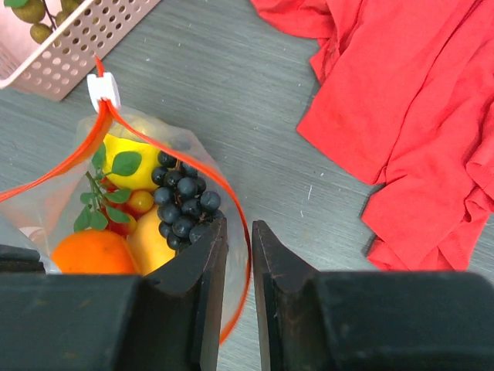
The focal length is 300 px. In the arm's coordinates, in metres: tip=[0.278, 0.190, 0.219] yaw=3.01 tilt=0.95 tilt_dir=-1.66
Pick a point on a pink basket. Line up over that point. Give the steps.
Pink basket: at (47, 69)
Spot straight below the gripper: (252, 216)
Gap right in the image ≈ -0.208 m
Gap up in the image ≈ 0.151 m
Image right, in the arm's axes = (cos(yaw), sin(yaw)) = (cos(3.01), sin(3.01)) = (-0.991, 0.131)
Image up, in the arm's axes = (-sin(yaw), cos(yaw)) = (-0.131, -0.991)
Move = gap right × image right + gap up × image up = -0.208 × (-0.991, 0.131) + 0.151 × (-0.131, -0.991) = (0.186, -0.177) m
Target = tip + move = (0.278, 0.190) + (0.186, -0.177) = (0.464, 0.013) m
Length of the move = √(0.186² + (-0.177)²) = 0.257 m
Lined up to begin with (within 0.02 m)? 0.257 ≥ 0.02, so no
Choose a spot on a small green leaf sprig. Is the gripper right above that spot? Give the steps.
Small green leaf sprig: at (93, 219)
Spot straight below the gripper: (252, 216)
Gap right in the image ≈ -0.135 m
Gap up in the image ≈ -0.001 m
Image right, in the arm's axes = (cos(yaw), sin(yaw)) = (cos(3.01), sin(3.01)) = (-0.991, 0.131)
Image up, in the arm's axes = (-sin(yaw), cos(yaw)) = (-0.131, -0.991)
Move = gap right × image right + gap up × image up = -0.135 × (-0.991, 0.131) + (-0.001) × (-0.131, -0.991) = (0.134, -0.017) m
Target = tip + move = (0.278, 0.190) + (0.134, -0.017) = (0.412, 0.173) m
Length of the move = √(0.134² + (-0.017)²) = 0.135 m
Lined up (within 0.02 m)? 0.135 ≥ 0.02, so no
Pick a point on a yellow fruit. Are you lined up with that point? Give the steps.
Yellow fruit: at (150, 250)
Spot straight below the gripper: (252, 216)
Gap right in the image ≈ -0.089 m
Gap up in the image ≈ -0.029 m
Image right, in the arm's axes = (cos(yaw), sin(yaw)) = (cos(3.01), sin(3.01)) = (-0.991, 0.131)
Image up, in the arm's axes = (-sin(yaw), cos(yaw)) = (-0.131, -0.991)
Move = gap right × image right + gap up × image up = -0.089 × (-0.991, 0.131) + (-0.029) × (-0.131, -0.991) = (0.092, 0.017) m
Target = tip + move = (0.278, 0.190) + (0.092, 0.017) = (0.370, 0.207) m
Length of the move = √(0.092² + 0.017²) = 0.094 m
Lined up (within 0.02 m)? 0.094 ≥ 0.02, so no
